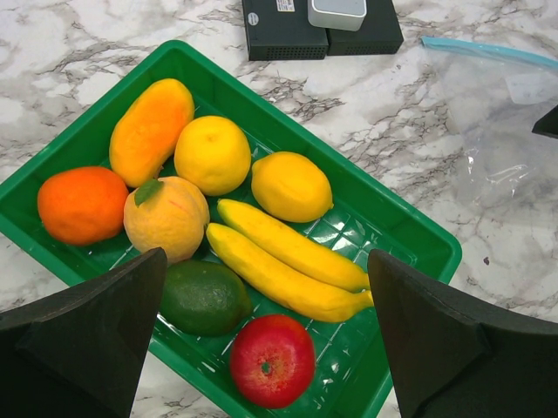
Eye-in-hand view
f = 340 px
the bag seen at 506,149 L-R distance from jaws (cm; use signs: + is right)	+30.4
distance from fingertips to the red apple seen at 271,360 (cm)	15.5
tool tip to the bag seen at 506,149 along axis (cm)	27.1
